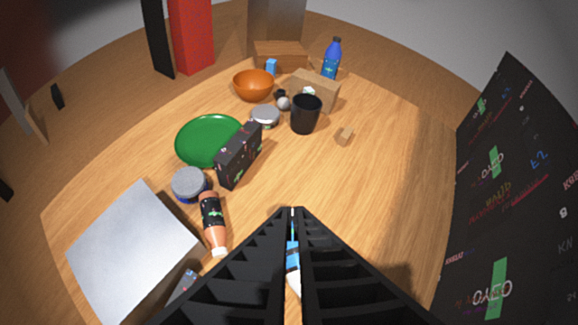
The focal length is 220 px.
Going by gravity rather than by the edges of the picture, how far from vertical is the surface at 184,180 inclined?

About 90°

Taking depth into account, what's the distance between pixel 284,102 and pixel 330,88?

About 5.6 in

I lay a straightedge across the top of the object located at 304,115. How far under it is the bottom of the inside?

About 3.6 in

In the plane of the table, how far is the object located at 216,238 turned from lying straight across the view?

About 71°

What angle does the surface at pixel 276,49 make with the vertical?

About 90°

